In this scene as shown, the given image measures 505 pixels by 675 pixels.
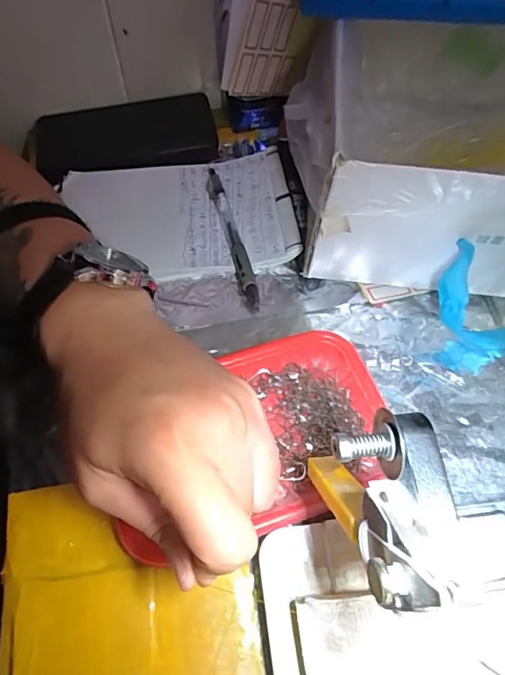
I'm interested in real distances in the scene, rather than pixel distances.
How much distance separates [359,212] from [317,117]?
2.47 inches

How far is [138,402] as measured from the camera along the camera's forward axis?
0.17 meters

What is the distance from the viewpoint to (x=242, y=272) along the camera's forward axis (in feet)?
1.10

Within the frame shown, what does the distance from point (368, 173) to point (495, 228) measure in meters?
0.09

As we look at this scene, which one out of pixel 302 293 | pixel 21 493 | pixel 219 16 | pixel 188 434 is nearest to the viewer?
pixel 188 434

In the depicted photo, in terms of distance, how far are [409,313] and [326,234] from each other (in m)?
0.10

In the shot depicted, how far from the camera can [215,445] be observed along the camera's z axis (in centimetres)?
17.0

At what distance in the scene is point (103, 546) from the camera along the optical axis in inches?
9.54

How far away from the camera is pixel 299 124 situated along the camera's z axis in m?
0.30

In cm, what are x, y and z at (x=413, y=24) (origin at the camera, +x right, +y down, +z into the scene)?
(10.5, -20.4, 30.7)

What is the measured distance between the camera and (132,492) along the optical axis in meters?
0.18

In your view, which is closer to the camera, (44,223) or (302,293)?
(44,223)

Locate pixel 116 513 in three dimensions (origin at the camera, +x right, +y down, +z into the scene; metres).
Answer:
(-0.058, 0.075, 0.187)

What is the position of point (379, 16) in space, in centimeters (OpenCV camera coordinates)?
(8.0, -20.3, 29.8)

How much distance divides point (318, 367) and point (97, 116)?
323mm

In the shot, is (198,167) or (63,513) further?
(198,167)

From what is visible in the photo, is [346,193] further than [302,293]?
No

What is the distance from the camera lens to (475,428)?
295mm

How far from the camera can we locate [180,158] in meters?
0.40

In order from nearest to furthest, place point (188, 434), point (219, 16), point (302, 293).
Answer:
point (188, 434) → point (302, 293) → point (219, 16)

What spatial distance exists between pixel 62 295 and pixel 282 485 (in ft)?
0.53

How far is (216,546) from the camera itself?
15.5 cm

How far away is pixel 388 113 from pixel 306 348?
26.8cm
